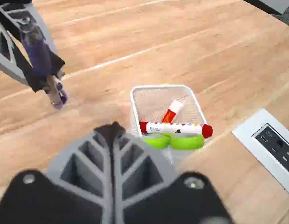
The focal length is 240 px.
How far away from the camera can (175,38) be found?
2.093 ft

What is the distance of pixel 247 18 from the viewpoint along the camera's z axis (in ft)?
2.60

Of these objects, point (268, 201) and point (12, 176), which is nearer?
point (12, 176)

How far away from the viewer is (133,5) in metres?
0.72

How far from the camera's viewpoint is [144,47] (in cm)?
58.6

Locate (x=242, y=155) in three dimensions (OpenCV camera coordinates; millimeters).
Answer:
(177, 81, 447)

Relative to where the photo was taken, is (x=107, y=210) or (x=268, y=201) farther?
(x=268, y=201)

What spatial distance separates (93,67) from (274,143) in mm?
401

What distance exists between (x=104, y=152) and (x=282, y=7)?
2825mm

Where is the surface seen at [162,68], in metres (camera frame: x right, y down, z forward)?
(0.045, -0.100, 0.552)

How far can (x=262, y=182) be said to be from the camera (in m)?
0.42

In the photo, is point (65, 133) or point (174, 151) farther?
point (65, 133)

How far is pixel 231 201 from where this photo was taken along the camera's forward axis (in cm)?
39.1

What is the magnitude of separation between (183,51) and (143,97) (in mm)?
295

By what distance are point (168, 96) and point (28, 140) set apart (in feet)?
0.79

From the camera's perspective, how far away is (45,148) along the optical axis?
37.7 cm

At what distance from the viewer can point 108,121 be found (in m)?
0.43
